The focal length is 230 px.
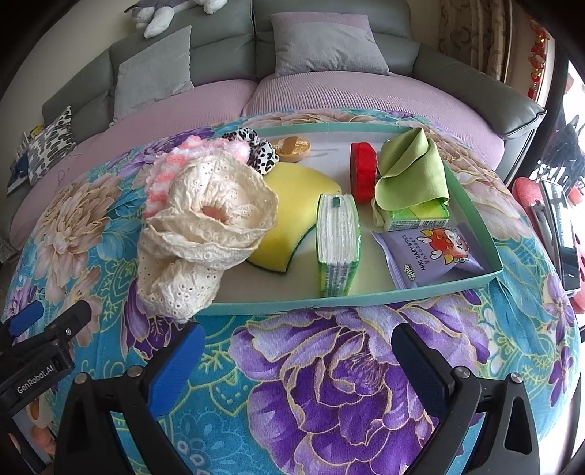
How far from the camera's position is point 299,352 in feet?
0.471

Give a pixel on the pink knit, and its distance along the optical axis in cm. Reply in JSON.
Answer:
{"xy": [172, 161], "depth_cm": 16.0}

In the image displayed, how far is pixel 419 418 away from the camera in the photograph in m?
0.107

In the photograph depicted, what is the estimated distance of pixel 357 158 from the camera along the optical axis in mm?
168

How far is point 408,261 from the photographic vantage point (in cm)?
15.2

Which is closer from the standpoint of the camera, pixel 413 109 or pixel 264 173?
pixel 264 173

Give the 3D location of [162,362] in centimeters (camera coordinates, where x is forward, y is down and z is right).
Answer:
(7.1, 4.2, -5.4)

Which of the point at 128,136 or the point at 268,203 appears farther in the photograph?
the point at 128,136

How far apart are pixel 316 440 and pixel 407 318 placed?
0.356 feet

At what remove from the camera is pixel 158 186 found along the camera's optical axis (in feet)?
0.522

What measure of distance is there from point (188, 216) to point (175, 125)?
0.458 m

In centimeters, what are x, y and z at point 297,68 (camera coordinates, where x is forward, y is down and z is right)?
(54.4, -62.6, 0.1)

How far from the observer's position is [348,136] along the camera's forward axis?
26.2 centimetres

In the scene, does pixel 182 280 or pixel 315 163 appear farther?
pixel 315 163

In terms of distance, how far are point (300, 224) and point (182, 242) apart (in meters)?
0.088

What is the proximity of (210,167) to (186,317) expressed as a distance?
102 millimetres

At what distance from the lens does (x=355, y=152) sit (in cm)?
17.0

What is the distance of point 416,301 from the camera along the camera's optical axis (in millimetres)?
157
